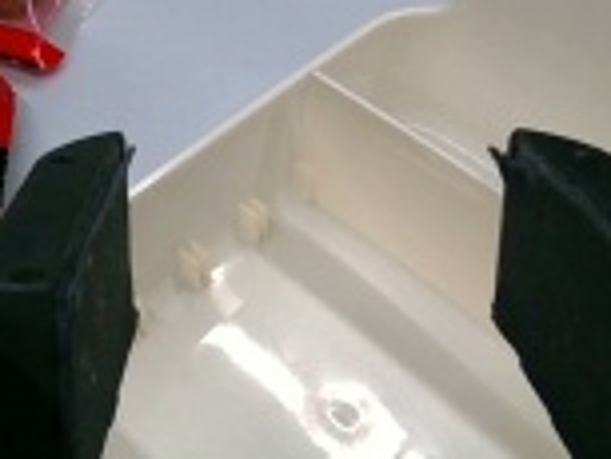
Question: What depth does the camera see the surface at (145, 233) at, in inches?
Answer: 9.5 inches

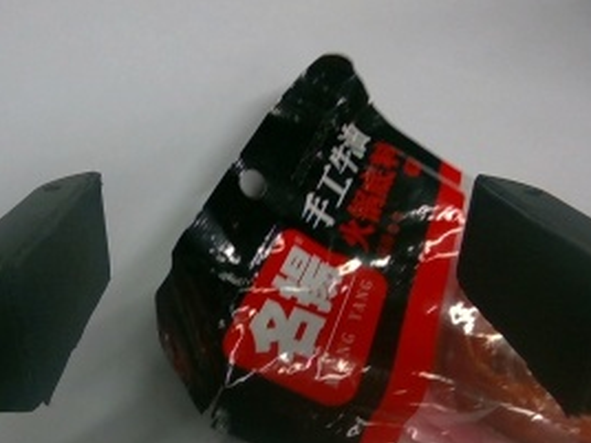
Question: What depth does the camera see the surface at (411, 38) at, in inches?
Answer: 8.5 inches

